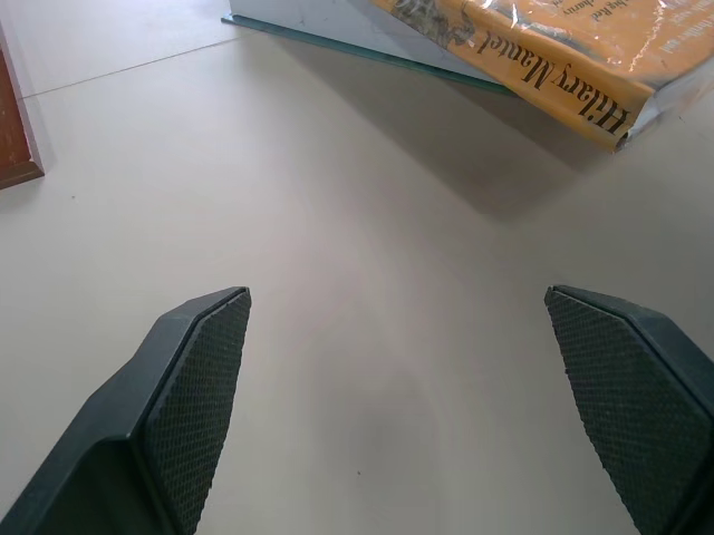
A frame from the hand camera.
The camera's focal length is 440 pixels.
Distance of point (585,130) from the lens?
Answer:
Its depth is about 157 mm.
Which is nearer to the camera, would you say: point (349,469) or point (333,235)?
Answer:
That would be point (349,469).
Range to point (377,229)?
Answer:
Looks like 182 mm.
What is the depth value of point (350,28)?
Answer:
237 mm from the camera.
Based on this photo, what's the distance between point (333,235) and point (377,229)?
Answer:
Around 19 mm, point to point.
